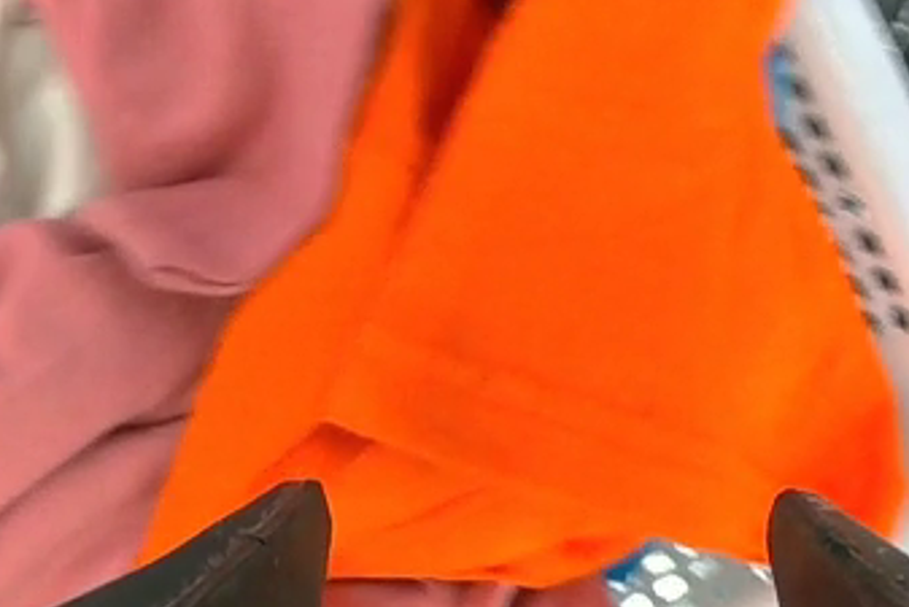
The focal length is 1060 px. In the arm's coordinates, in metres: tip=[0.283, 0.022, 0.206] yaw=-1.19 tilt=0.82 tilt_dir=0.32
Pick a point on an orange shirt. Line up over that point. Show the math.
Orange shirt: at (567, 335)
Going straight down, the gripper lands at: (536, 467)
Offset right in the image ≈ 0.005 m
Offset up in the image ≈ 0.024 m
Image right, in the arm's axes = (cos(yaw), sin(yaw)) = (cos(-1.19), sin(-1.19)) = (0.372, -0.928)
Image up, in the arm's axes = (-sin(yaw), cos(yaw)) = (0.928, 0.372)
Move = offset right * image right + offset up * image up = 0.005 * (0.372, -0.928) + 0.024 * (0.928, 0.372) = (0.024, 0.004) m
New position = tip + move = (0.283, 0.022) + (0.024, 0.004) = (0.307, 0.026) m
Distance to move = sqrt(0.024^2 + 0.004^2) = 0.024 m
Lined up to begin with (within 0.02 m)? 0.024 >= 0.02, so no
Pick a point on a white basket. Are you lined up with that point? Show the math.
White basket: at (867, 149)
Going straight down, the gripper lands at: (536, 467)
Offset right in the image ≈ 0.077 m
Offset up in the image ≈ 0.067 m
Image right, in the arm's axes = (cos(yaw), sin(yaw)) = (cos(-1.19), sin(-1.19)) = (0.372, -0.928)
Image up, in the arm's axes = (-sin(yaw), cos(yaw)) = (0.928, 0.372)
Move = offset right * image right + offset up * image up = 0.077 * (0.372, -0.928) + 0.067 * (0.928, 0.372) = (0.091, -0.047) m
New position = tip + move = (0.283, 0.022) + (0.091, -0.047) = (0.374, -0.025) m
Distance to move = sqrt(0.091^2 + (-0.047)^2) = 0.102 m
Lined up (within 0.02 m)? 0.102 >= 0.02, so no
